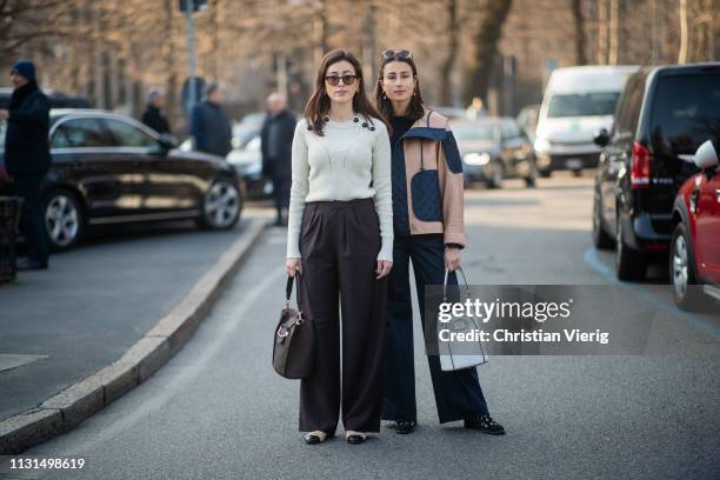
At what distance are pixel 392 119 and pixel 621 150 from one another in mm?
6325

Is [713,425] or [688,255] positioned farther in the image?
[688,255]

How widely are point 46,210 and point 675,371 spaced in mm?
8895

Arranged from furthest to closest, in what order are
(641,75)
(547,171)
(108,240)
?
(547,171), (108,240), (641,75)

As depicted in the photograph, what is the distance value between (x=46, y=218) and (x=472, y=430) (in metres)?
9.44

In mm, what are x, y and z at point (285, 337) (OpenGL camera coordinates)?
(-347, -450, -6168)

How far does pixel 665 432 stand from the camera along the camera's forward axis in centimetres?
632

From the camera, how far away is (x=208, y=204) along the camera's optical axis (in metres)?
18.0

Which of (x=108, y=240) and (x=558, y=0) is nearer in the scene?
(x=108, y=240)

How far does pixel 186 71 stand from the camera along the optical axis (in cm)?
5319

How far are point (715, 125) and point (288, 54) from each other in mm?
43283

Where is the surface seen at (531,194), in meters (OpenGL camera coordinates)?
(3.38, 0.89, -26.25)

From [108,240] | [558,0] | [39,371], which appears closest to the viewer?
[39,371]

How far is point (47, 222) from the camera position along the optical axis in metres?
14.9

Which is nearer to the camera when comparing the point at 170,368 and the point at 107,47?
the point at 170,368

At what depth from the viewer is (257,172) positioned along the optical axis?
24578 millimetres

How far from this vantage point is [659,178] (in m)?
11.2

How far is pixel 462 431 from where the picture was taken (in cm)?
646

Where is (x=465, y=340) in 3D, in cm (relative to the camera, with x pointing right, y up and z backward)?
(49, -47, -619)

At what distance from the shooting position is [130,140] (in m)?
16.7

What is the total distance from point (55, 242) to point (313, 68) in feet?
159

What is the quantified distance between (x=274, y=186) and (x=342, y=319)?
12.5m

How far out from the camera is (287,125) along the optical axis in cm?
1867
